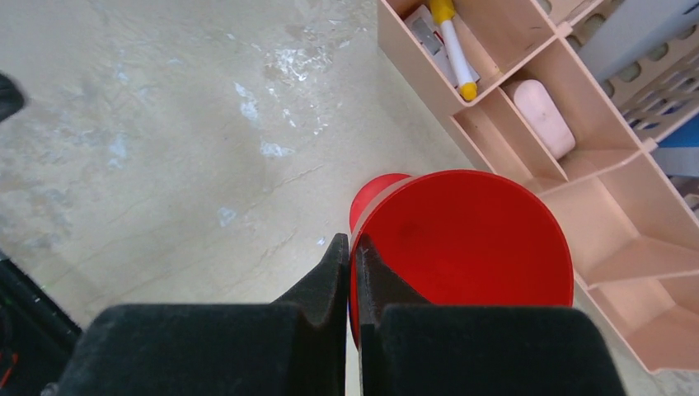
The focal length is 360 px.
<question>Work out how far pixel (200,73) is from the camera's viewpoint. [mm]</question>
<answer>Roughly 292 millimetres.</answer>
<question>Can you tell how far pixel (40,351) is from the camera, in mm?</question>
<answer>Its depth is about 323 millimetres.</answer>
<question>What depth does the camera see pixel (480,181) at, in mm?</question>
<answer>That's 127 millimetres.</answer>
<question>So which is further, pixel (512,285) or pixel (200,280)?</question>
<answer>It would be pixel (200,280).</answer>
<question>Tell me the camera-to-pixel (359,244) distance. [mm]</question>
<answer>I'd estimate 126 millimetres.</answer>
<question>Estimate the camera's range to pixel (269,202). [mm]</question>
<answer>303 millimetres from the camera.</answer>
